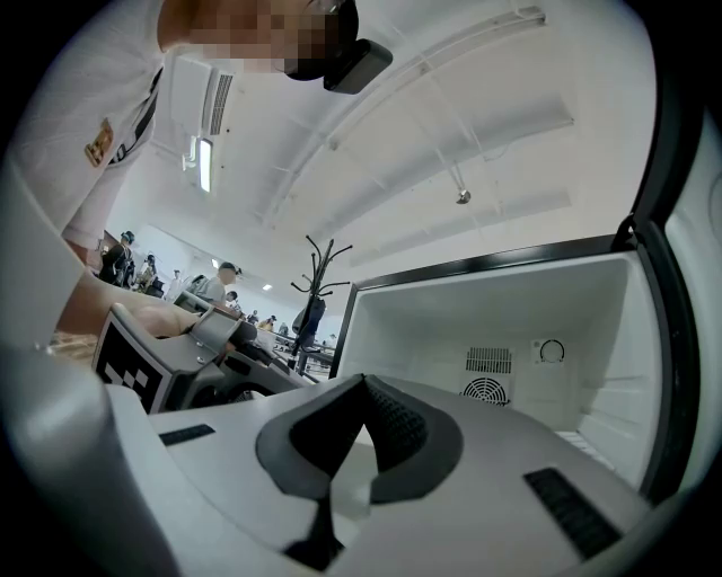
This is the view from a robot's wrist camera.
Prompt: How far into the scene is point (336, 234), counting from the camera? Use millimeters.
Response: Roughly 4594 millimeters.

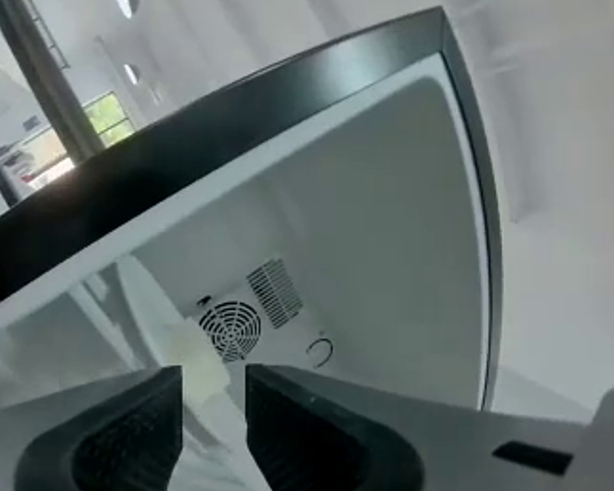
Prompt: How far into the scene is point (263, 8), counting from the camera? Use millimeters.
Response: Roughly 3461 millimeters.

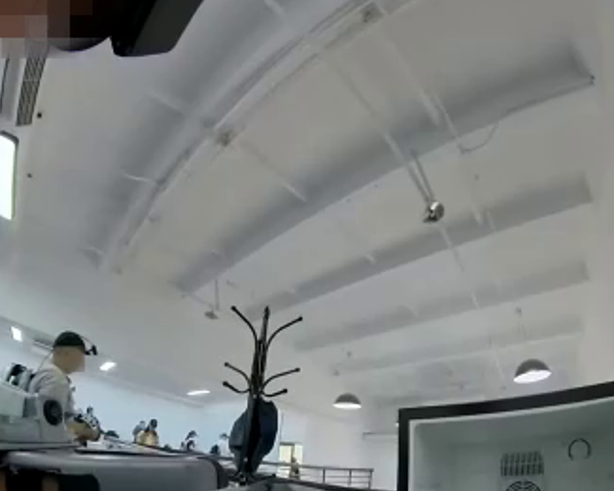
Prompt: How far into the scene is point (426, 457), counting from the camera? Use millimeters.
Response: Roughly 509 millimeters.

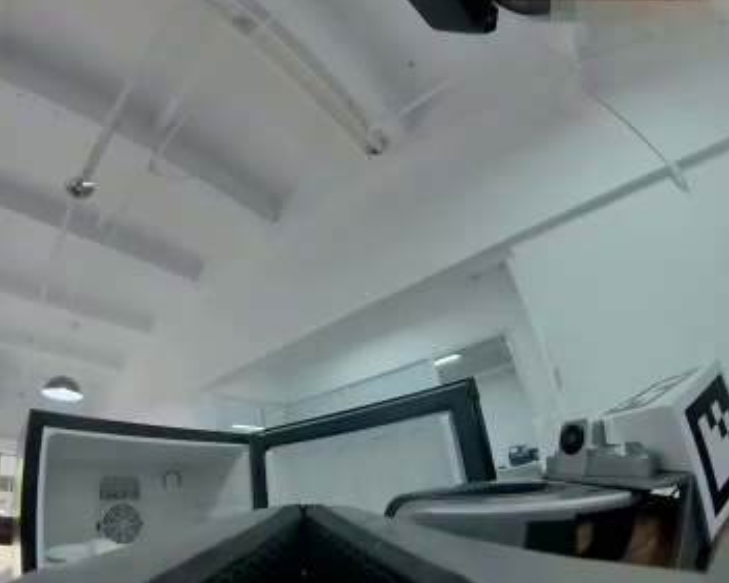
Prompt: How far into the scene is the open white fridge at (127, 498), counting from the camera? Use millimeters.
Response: Roughly 465 millimeters.

